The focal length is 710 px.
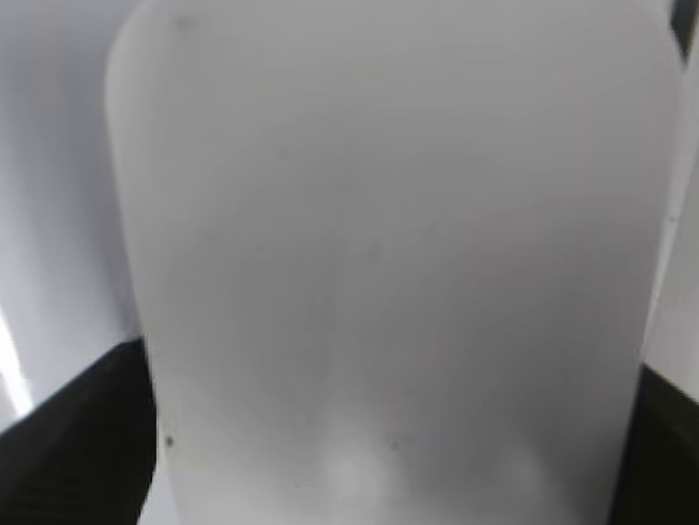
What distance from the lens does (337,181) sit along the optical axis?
0.084m

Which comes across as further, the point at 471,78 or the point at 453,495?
the point at 453,495

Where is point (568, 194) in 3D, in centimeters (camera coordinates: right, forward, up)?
(2.6, 8.4, 0.8)

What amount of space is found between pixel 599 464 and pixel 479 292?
33 mm

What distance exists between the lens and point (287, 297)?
3.57 inches

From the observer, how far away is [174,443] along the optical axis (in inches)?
4.12

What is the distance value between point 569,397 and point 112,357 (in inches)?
2.65

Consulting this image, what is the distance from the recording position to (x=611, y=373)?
9.7 cm

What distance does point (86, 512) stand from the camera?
3.77 inches

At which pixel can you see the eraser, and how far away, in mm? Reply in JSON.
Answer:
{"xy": [394, 249], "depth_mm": 87}

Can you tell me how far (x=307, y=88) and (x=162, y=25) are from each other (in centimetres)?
1.8

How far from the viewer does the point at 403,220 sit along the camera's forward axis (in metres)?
0.085

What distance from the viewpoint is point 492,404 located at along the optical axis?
0.096 meters

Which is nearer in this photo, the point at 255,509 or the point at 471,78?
the point at 471,78

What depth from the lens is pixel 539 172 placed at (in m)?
0.083

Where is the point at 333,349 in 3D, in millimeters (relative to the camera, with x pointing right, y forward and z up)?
(-2, 93, -11)

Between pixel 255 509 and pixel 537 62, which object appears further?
pixel 255 509
